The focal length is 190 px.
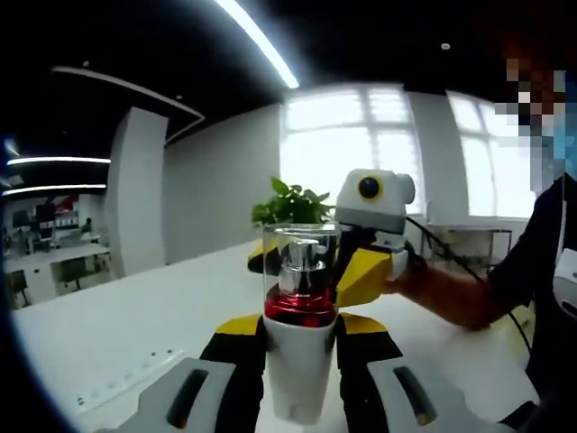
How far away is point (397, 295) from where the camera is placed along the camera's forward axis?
44.9 cm

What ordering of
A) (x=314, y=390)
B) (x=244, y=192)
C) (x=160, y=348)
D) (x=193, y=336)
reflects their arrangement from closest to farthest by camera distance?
(x=314, y=390) → (x=160, y=348) → (x=193, y=336) → (x=244, y=192)

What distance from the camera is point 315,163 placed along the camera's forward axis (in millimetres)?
2271

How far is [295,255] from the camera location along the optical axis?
88mm

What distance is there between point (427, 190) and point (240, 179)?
8.038ft

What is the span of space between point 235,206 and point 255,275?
2087 millimetres

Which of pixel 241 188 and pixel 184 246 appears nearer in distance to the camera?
pixel 241 188

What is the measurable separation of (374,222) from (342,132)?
2340 millimetres

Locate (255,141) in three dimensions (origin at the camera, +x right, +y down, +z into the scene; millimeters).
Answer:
(-593, -1220, 2456)

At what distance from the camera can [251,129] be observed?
246.9 centimetres

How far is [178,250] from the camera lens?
306.8 cm

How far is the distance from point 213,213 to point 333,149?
1.96 meters

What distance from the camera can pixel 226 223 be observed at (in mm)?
2666

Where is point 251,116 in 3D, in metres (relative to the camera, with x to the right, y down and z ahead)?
(-0.683, -1.658, 2.457)

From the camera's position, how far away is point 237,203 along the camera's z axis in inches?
101.84

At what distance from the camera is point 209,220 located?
2.76 meters

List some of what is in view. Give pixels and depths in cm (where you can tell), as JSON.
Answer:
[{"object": "skincare bottle", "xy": [299, 370], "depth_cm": 8.5}, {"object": "green potted plant", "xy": [290, 206], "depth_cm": 75.4}, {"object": "white table", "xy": [126, 334]}]

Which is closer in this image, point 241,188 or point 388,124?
point 388,124
